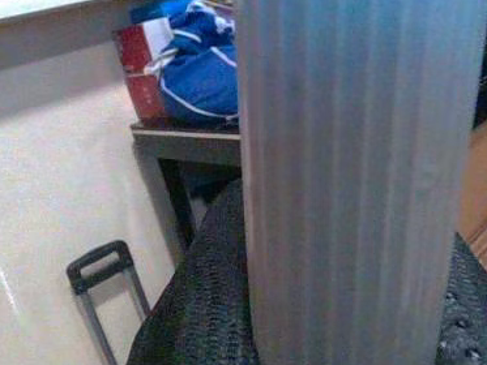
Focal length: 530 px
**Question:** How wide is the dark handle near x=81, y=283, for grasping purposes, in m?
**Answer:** 0.074 m

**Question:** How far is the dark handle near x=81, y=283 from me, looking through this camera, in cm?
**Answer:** 115.7 cm

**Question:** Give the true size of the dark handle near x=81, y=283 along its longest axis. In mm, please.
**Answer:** 145 mm

